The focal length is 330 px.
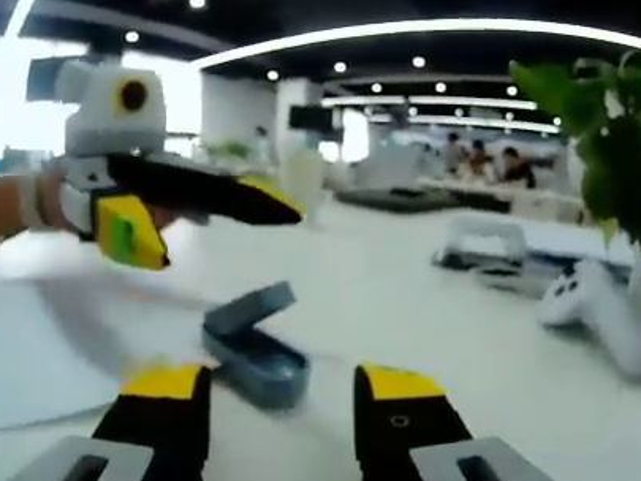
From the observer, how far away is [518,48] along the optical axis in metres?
3.88

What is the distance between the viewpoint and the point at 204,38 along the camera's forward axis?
169.91 inches

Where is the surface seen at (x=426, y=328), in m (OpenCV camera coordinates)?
(0.080, 0.065, 0.237)

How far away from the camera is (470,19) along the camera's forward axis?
311.5cm

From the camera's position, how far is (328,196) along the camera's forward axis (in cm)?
99.9

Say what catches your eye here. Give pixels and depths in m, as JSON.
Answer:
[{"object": "blue hole punch", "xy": [255, 352], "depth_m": 0.155}]

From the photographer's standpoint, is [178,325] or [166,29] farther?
[166,29]

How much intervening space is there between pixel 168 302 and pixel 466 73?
6.08m

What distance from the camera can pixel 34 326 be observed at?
16.3 centimetres

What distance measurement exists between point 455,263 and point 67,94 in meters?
0.41

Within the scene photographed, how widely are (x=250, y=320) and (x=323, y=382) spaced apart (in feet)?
0.18

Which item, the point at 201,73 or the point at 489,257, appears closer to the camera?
the point at 489,257

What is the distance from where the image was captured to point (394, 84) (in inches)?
225.97

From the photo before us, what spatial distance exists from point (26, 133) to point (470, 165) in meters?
5.59

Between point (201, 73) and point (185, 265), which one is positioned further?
point (201, 73)

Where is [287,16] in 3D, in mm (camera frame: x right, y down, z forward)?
(-358, -2978, 3770)

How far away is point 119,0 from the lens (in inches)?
113.96

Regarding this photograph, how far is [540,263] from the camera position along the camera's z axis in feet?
1.14
